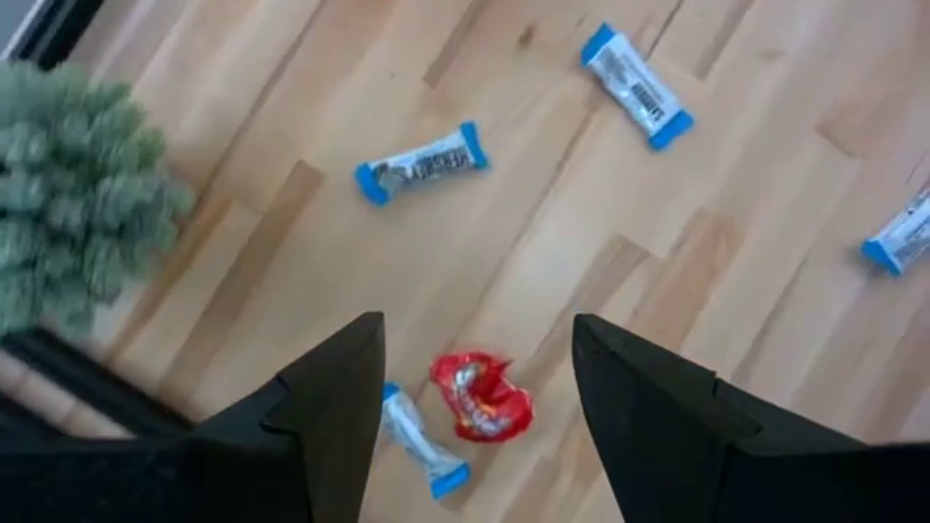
lateral correction for the blue-and-white bar at (x=423, y=444) = Left.
tool tip to the red packet at (x=481, y=395) = 0.253 m.
